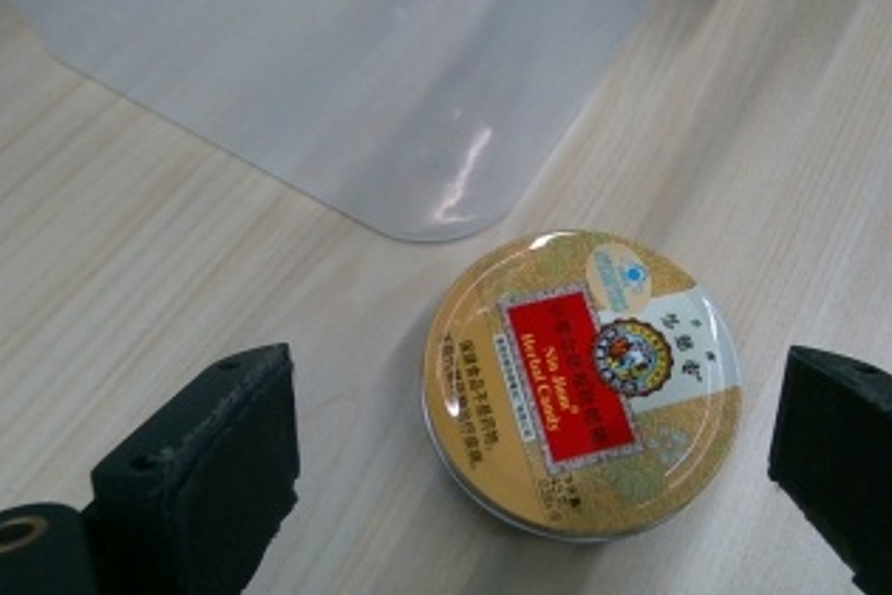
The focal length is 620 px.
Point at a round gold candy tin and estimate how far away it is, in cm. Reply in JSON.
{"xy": [584, 369], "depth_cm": 13.5}
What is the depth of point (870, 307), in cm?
16.7
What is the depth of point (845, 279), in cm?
17.0
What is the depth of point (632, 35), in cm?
20.6
